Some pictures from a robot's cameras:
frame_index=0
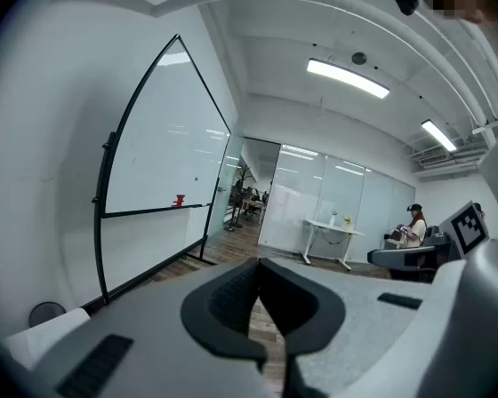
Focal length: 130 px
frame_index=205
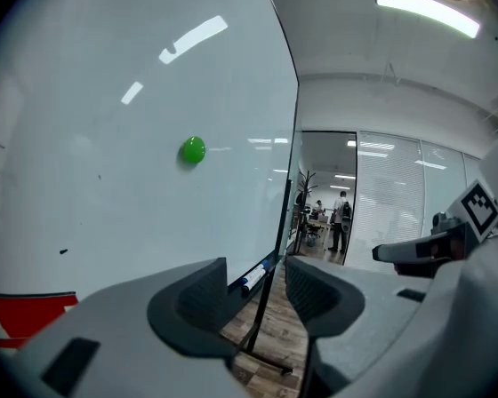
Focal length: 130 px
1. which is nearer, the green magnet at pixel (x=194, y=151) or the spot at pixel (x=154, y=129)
spot at pixel (x=154, y=129)
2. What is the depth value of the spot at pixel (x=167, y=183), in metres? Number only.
0.13
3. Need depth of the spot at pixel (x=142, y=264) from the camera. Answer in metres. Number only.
0.11
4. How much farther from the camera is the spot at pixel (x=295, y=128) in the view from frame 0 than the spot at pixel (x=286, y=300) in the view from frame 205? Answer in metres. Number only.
1.52
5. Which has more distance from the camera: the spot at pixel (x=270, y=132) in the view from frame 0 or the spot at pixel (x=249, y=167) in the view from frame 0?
spot at pixel (x=249, y=167) in the view from frame 0
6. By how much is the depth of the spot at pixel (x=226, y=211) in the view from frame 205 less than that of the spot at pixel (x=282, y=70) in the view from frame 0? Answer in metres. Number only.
1.69
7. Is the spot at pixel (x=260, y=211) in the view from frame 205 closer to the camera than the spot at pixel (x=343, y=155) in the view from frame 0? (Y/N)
Y
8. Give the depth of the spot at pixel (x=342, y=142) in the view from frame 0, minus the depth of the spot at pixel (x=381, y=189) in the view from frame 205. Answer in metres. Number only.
1.27
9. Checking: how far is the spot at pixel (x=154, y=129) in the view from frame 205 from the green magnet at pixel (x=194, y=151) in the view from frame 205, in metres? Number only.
0.05
